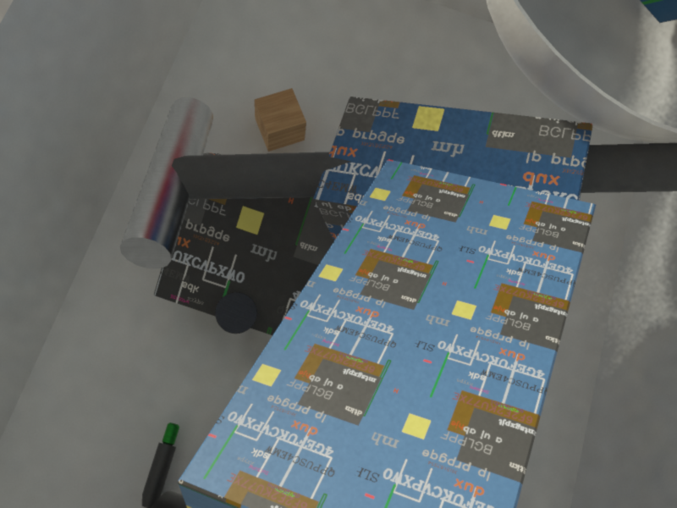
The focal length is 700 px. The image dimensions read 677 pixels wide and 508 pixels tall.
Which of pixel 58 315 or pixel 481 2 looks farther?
pixel 481 2

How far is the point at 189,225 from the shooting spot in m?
0.43

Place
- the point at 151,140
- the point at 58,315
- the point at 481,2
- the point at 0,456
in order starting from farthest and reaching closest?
the point at 481,2 → the point at 151,140 → the point at 58,315 → the point at 0,456

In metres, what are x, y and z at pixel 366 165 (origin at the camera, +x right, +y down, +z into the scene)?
(0.015, -0.047, 0.368)

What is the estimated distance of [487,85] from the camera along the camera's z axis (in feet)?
1.87

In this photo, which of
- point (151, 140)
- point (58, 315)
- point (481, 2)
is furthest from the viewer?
point (481, 2)

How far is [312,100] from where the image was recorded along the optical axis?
1.805ft

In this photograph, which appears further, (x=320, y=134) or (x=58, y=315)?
(x=320, y=134)

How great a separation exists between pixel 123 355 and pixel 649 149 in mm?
353

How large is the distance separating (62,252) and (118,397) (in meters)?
0.10

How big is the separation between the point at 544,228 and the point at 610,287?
0.26 meters

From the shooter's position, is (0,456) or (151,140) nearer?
(0,456)

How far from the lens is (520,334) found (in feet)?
0.83

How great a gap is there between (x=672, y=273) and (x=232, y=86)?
345 millimetres

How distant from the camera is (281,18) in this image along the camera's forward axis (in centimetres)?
56.9

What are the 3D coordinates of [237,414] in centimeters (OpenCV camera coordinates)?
(-3.4, 5.3, 23.1)

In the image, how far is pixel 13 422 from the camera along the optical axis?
460 mm

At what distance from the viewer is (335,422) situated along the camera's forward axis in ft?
0.75

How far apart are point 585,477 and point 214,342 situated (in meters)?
0.27

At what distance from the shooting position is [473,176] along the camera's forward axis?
1.150ft

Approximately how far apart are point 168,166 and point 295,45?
22.3 centimetres

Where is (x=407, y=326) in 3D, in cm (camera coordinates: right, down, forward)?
(2.6, 2.7, 25.7)

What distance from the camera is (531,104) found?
0.57 metres
